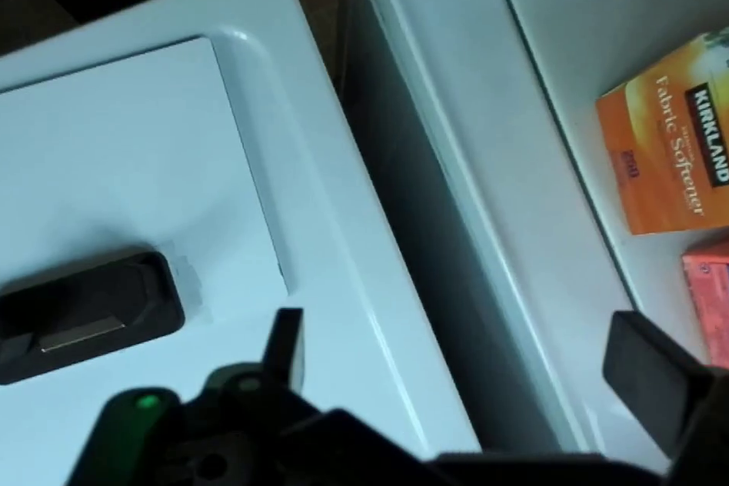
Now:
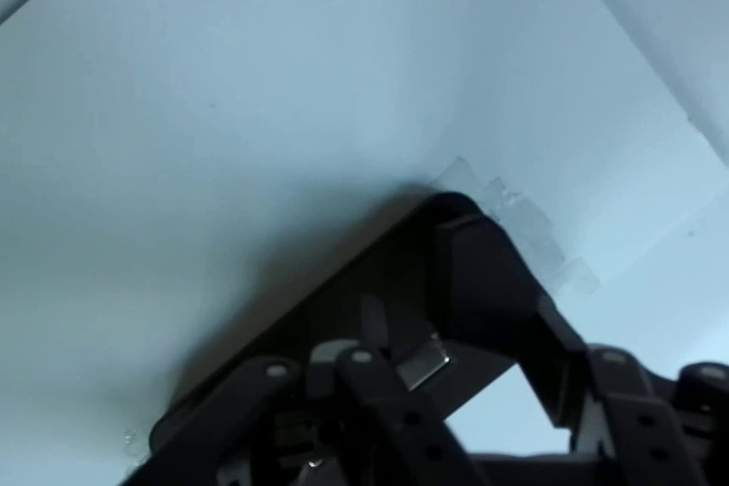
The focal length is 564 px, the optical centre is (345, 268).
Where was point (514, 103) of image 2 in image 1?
[204, 226]
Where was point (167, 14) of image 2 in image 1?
[65, 124]
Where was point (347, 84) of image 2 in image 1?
[134, 187]
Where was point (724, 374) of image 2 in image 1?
on the gripper
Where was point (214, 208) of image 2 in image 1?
[50, 217]
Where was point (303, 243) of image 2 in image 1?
[85, 249]
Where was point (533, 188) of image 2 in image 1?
[199, 266]
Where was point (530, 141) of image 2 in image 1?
[205, 245]
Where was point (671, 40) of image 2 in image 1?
[287, 227]
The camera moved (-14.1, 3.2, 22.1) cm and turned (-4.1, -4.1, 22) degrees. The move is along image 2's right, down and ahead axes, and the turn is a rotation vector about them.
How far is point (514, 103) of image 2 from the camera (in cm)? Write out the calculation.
In image 1: (204, 226)
Lens distortion: small
Without the rotation = (204, 226) rotated by (4.1, 4.1, -22) degrees = (232, 235)
Parallax in x = 232 - 514 = -282 px
Pixels from centre = 232 - 345 = -113 px
Depth = (focal length * move right - pixels from centre * move ahead) / parallax = (564 * (-14.1) - (-113) * 22.1) / (-282) = (-7952.4 - (-2497.3)) / (-282) = -5455.1 / (-282) = 19.3 cm
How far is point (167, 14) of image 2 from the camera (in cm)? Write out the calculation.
In image 1: (65, 124)
Lens distortion: small
Without the rotation = (65, 124) rotated by (4.1, 4.1, -22) degrees = (70, 194)
Parallax in y = 194 - 14 = 180 px
Pixels from centre = 194 - 268 = -74 px
Depth = (focal length * move down - pixels from centre * move ahead) / parallax = (564 * 3.2 - (-74) * 22.1) / 180 = (1804.8 - (-1635.4)) / 180 = 3440.2 / 180 = 19.1 cm
